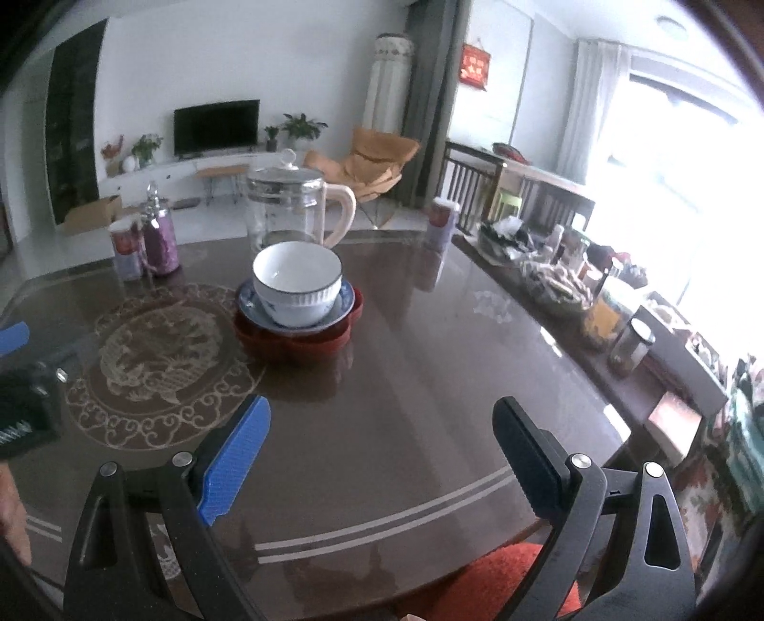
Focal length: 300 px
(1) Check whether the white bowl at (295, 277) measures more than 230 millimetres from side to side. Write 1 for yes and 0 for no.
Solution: 0
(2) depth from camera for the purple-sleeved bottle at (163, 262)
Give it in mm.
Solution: 450 millimetres
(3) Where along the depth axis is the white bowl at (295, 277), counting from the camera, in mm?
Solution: 360 millimetres
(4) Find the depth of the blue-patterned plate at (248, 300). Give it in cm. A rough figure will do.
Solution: 35 centimetres
